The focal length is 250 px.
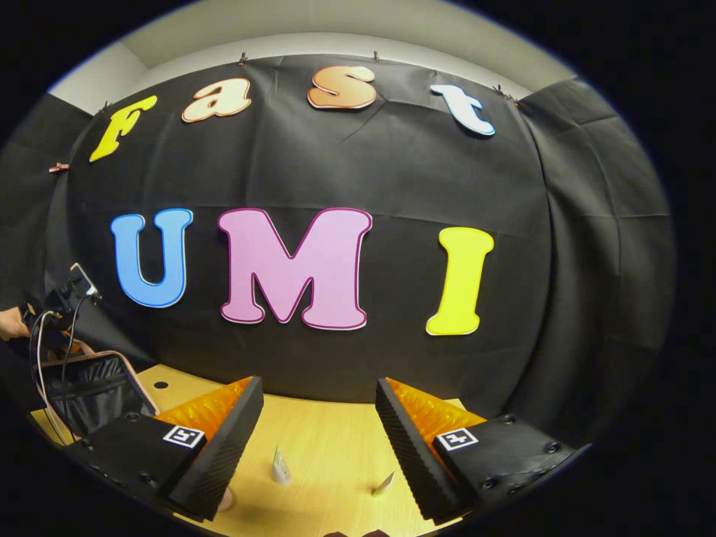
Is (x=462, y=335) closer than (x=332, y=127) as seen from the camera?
No

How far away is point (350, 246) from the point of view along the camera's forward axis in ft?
1.707

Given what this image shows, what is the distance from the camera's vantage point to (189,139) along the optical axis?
456 millimetres

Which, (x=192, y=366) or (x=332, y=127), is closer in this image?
(x=332, y=127)

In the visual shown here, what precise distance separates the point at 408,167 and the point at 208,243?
1.746ft

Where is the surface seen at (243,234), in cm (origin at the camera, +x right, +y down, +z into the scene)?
(-26.0, -9.1, 49.4)

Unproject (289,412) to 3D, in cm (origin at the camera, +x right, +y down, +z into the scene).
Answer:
(-18.1, 47.3, 54.4)

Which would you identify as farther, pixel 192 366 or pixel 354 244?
pixel 192 366

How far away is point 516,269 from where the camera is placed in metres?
0.563

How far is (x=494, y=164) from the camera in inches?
21.29

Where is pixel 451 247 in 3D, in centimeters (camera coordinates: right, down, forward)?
(22.8, -5.6, 54.2)

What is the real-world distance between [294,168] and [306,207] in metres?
0.116

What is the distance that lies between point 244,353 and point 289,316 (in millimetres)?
199

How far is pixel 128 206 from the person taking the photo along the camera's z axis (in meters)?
0.438

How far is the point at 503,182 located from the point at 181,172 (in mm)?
899

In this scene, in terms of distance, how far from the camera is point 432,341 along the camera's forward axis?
565 mm

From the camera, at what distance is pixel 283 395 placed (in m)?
0.611

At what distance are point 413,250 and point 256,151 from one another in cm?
47.2

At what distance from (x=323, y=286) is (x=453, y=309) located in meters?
0.328

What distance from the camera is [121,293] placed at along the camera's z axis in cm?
47.9

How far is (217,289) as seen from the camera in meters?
0.507
